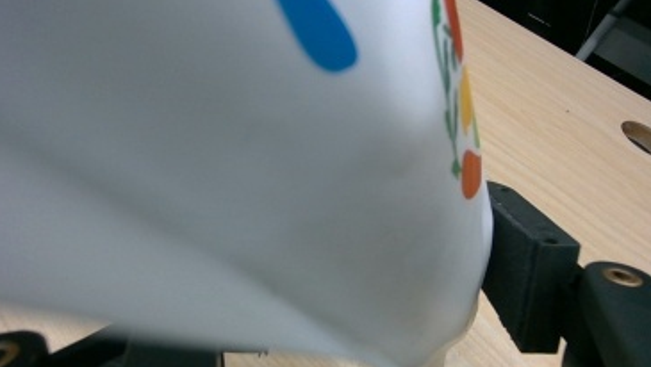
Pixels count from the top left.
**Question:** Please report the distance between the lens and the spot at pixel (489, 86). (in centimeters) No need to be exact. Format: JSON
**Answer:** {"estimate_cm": 34}

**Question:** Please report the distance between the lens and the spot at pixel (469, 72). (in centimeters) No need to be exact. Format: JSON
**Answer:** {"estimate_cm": 35}

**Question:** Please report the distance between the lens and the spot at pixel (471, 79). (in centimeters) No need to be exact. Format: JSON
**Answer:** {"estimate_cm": 34}

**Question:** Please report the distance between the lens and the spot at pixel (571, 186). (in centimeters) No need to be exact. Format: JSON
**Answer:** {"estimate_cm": 27}

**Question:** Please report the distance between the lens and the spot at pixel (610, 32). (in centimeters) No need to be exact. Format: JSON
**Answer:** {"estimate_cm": 130}

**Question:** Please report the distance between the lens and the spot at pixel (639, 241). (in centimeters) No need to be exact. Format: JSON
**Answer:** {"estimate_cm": 25}

